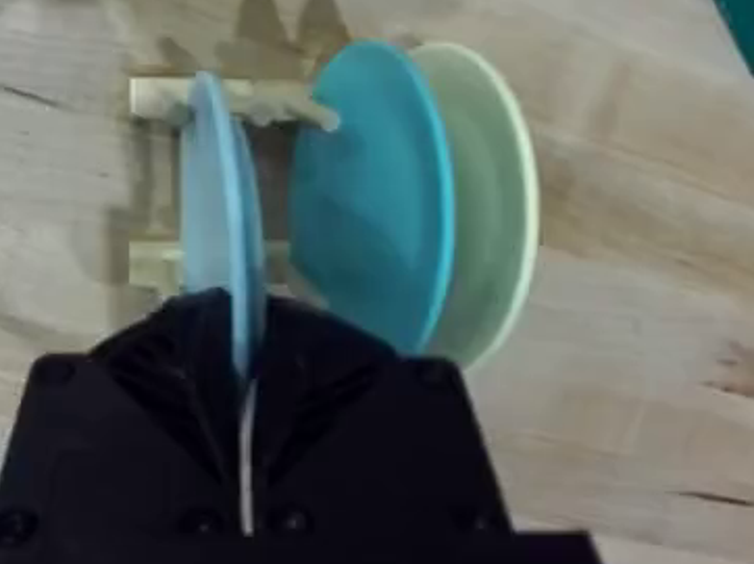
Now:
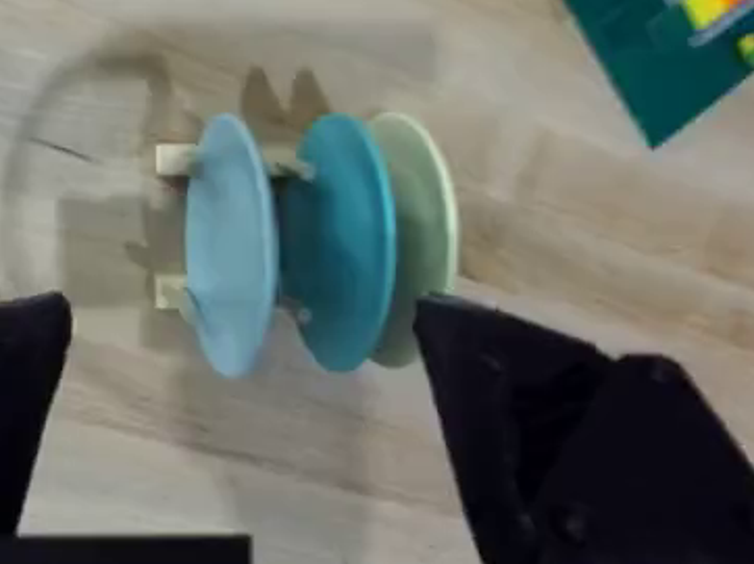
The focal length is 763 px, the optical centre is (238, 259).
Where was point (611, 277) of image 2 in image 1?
[697, 235]
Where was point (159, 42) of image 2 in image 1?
out of view
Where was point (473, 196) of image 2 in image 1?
[538, 141]
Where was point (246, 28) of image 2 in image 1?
out of view
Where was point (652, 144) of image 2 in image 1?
out of view
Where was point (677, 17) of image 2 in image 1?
out of view
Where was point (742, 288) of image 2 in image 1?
out of view
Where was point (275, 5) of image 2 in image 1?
out of view
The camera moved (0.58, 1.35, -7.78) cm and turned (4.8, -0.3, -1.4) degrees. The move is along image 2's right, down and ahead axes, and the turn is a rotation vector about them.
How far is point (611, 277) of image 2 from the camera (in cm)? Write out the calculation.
Match in image 1: (697, 235)
Lens distortion: small
Without the rotation = (697, 235) rotated by (-4.8, 0.3, 1.4) degrees = (703, 310)
Parallax in x = 703 - 611 = 92 px
Pixels from centre = 703 - 238 = 465 px
Depth = (focal length * move right - pixels from centre * move ahead) / parallax = (763 * 0.58 - 465 * (-7.78)) / 92 = (442.54 - (-3617.7)) / 92 = 4060.24 / 92 = 44.1 cm
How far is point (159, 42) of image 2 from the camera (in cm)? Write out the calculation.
Match in image 1: out of view, so can't triangulate
Depth by eye: about 37.9 cm
